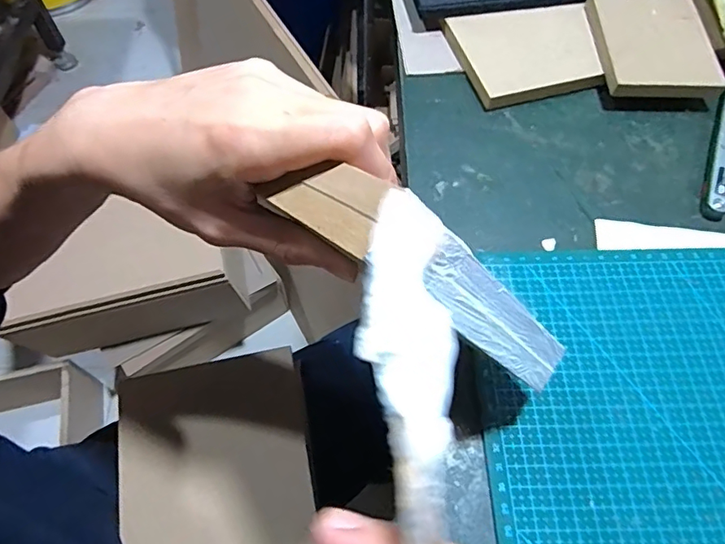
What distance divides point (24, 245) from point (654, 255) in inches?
15.38

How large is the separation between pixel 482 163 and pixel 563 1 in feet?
0.600

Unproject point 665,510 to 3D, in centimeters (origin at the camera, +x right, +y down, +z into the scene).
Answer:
(15.2, 12.0, 26.6)

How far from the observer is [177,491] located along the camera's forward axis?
0.406 meters

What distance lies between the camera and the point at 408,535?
0.368ft

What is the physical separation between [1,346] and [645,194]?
1.205 meters

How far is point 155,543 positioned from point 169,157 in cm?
32.0

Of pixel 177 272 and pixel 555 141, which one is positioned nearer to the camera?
pixel 555 141

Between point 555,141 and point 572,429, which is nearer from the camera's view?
point 572,429

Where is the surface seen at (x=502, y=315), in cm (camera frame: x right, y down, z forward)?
(5.6, 1.7, 20.9)

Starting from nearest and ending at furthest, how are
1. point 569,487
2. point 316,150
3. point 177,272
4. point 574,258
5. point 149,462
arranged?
point 316,150, point 569,487, point 574,258, point 149,462, point 177,272

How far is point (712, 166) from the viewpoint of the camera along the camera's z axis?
36.5cm

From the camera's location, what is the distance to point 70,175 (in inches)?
8.89

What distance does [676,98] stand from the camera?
0.396 m

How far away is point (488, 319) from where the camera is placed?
0.664 ft

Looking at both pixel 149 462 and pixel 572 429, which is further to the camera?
pixel 149 462

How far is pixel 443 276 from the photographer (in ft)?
0.575

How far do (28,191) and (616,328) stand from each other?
327mm

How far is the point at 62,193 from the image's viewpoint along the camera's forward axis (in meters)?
0.250

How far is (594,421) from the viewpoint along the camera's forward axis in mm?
286

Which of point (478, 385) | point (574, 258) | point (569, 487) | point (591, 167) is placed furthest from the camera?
point (591, 167)

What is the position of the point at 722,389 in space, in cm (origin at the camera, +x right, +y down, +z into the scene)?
(20.1, 6.5, 29.5)
